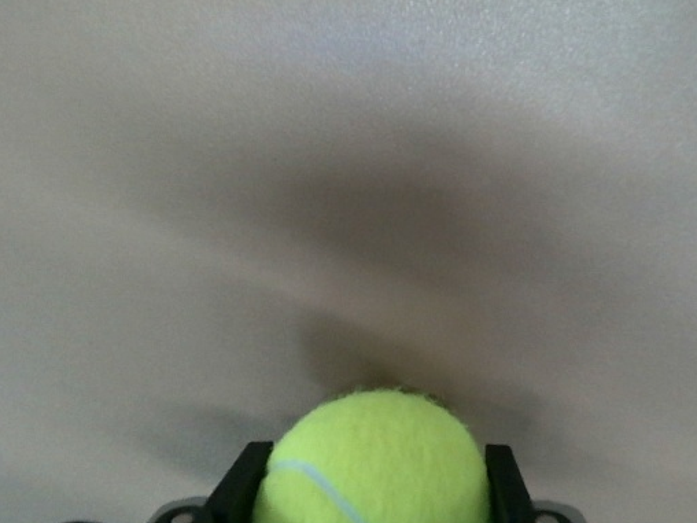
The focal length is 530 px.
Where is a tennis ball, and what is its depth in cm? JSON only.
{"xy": [373, 508], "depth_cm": 12.0}
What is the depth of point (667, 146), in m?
0.13
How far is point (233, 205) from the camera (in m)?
0.14
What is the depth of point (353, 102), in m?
0.13
